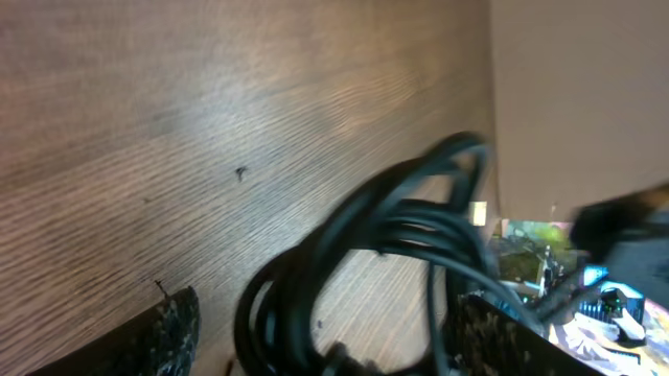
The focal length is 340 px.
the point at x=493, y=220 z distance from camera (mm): 762
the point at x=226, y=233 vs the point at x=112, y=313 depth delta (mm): 45
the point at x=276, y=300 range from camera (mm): 113
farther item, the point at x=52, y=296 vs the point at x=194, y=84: point at x=194, y=84
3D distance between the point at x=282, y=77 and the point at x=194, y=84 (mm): 63
